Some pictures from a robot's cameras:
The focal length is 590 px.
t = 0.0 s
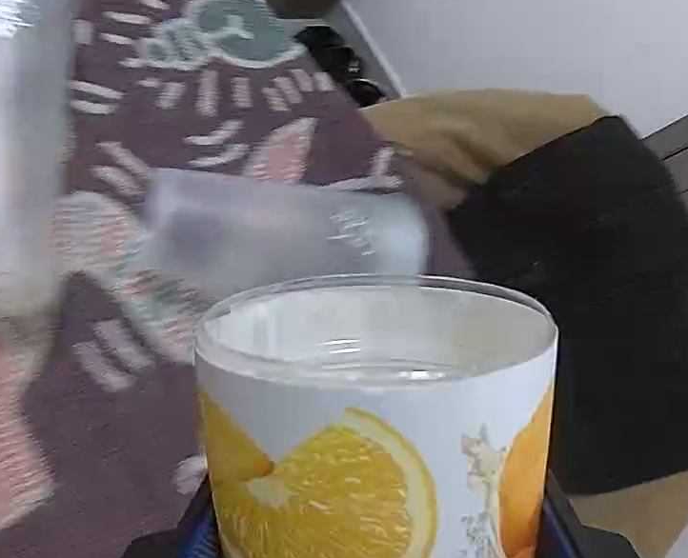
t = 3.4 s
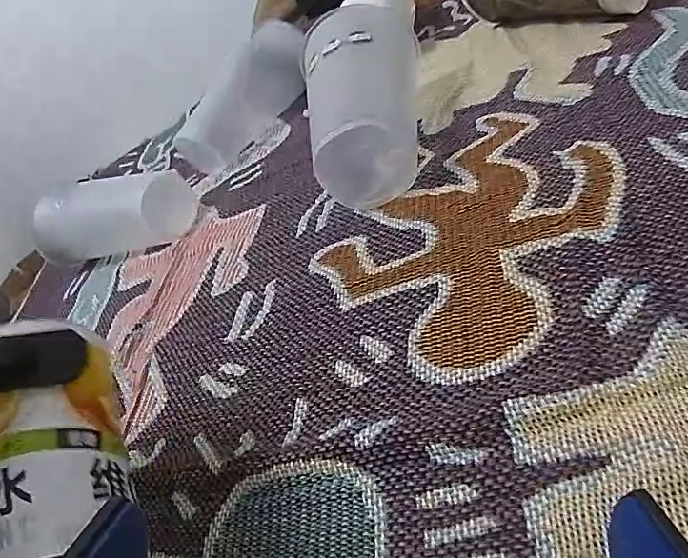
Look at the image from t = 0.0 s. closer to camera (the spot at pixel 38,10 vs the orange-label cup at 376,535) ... the orange-label cup at 376,535
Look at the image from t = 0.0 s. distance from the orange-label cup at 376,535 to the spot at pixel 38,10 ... 283 mm
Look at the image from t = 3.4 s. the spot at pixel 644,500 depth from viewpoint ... 96 mm
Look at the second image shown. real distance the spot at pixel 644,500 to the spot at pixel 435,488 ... 87 mm
